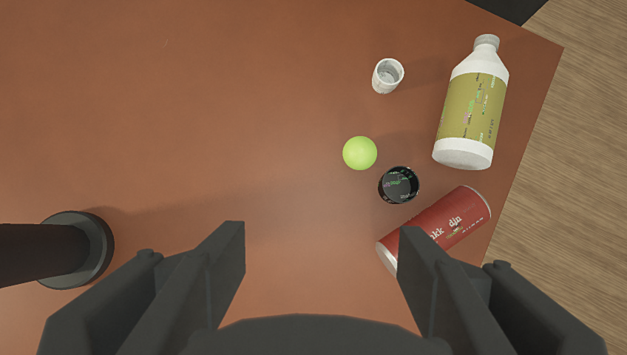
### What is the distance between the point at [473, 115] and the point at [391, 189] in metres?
0.13 m.

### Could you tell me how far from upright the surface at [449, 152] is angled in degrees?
1 degree.

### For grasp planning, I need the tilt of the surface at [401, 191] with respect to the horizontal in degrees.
0 degrees.

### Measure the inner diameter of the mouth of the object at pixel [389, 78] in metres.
0.03 m.

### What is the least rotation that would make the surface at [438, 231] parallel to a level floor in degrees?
3 degrees.

